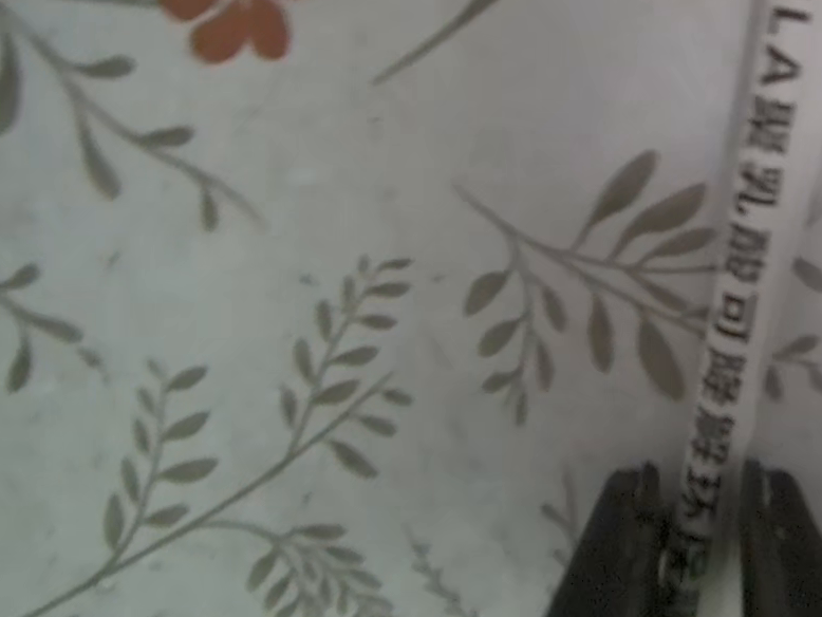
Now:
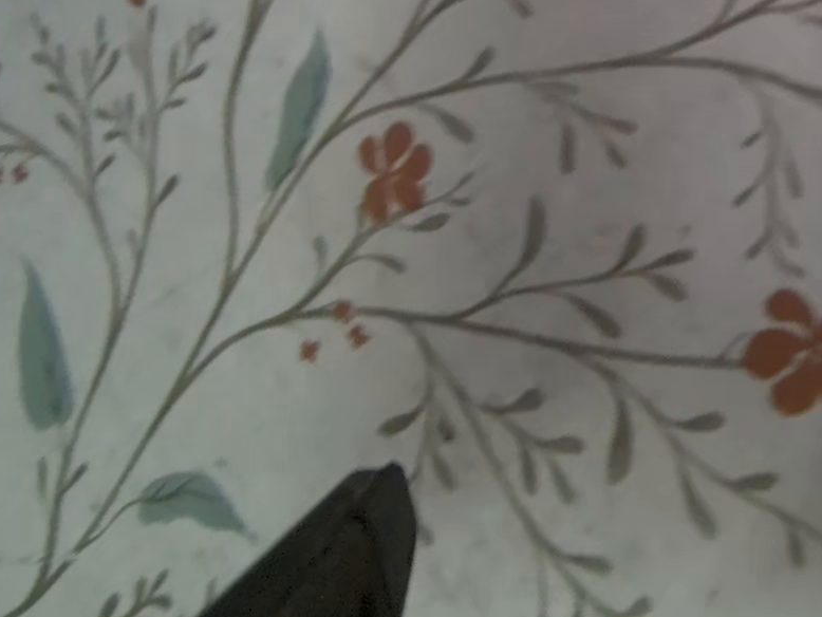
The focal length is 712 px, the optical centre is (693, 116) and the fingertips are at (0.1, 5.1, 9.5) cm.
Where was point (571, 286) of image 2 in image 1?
out of view
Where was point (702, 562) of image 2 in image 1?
[101, 225]
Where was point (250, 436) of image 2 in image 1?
out of view
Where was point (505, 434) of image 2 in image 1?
out of view
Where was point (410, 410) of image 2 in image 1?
out of view
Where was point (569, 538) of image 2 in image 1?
out of view
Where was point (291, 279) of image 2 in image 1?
out of view
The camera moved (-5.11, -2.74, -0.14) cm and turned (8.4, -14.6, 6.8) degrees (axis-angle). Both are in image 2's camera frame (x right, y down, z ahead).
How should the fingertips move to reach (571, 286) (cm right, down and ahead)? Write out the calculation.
In image 1: out of view, so can't triangulate
Estimated depth: about 11.5 cm
Right of the camera = (x - centre x) * depth / focal length = (571 - 693) * 11.5 / 712 = -2.0 cm
Down from the camera = (y - centre y) * depth / focal length = (286 - 116) * 11.5 / 712 = 2.7 cm
Offset = (right, down, depth) - fingertips = (-2.0, 2.7, 11.5) - (0.1, 5.1, 9.5) = (-2.1, -2.4, 2.0) cm
Would closing now pinch that exact spot? no
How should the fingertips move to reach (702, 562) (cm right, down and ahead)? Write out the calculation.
In image 1: (101, 225)
Lens distortion: small
Without the rotation = (101, 225) rotated by (-8.4, 14.6, -6.8) degrees = (364, 362)
Shift in x = 364 - 702 = -338 px
Pixels from centre = 364 - 693 = -329 px
Depth = (focal length * move right - pixels from centre * move ahead) / shift = (712 * (-5.11) - (-329) * (-0.14)) / (-338) = (-3638.32 - 46.06) / (-338) = -3684.38 / (-338) = 10.9 cm
Right of the camera: about 0.1 cm
Down from the camera: about 6.4 cm
Offset = (right, down, depth) - fingertips = (0.1, 6.4, 10.9) - (0.1, 5.1, 9.5) = (0.0, 1.3, 1.4) cm
Would closing now pinch that exact spot? no
